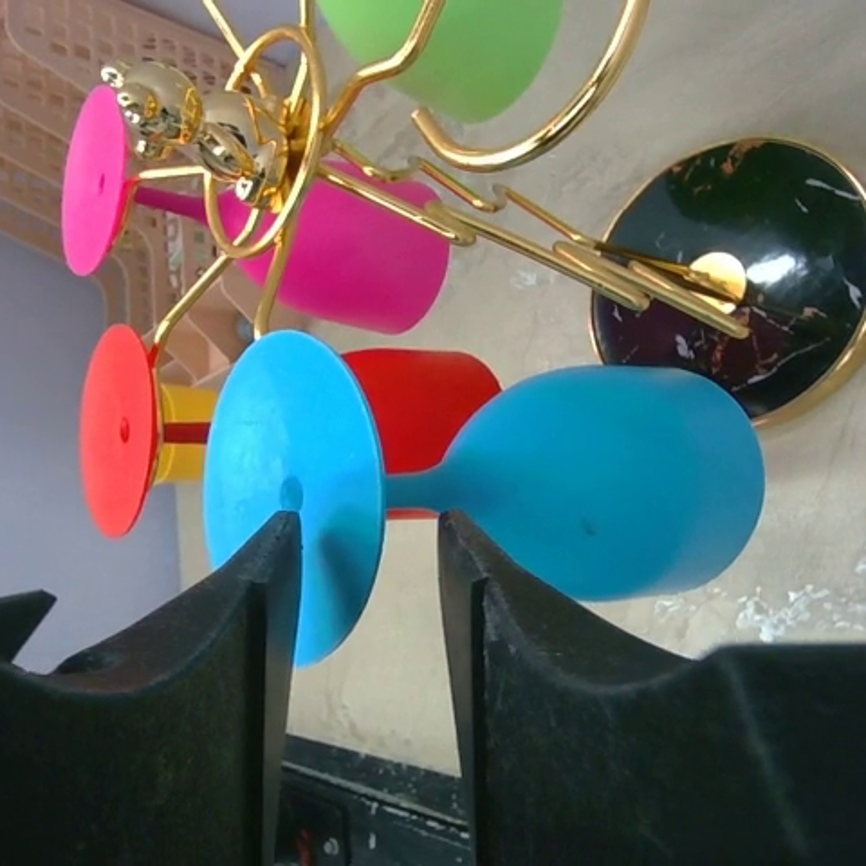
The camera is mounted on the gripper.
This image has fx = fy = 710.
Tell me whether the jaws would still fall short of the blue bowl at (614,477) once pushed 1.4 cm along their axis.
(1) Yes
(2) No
1
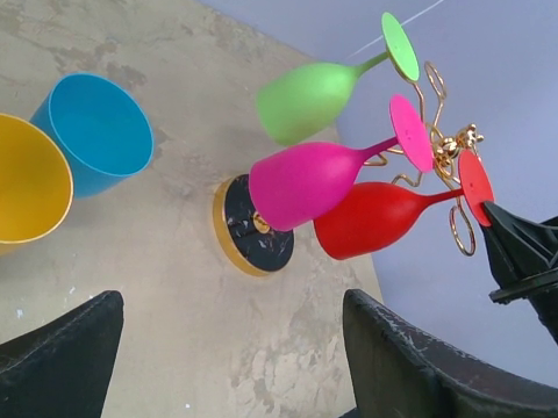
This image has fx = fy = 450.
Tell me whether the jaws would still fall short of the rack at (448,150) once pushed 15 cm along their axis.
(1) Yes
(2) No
1
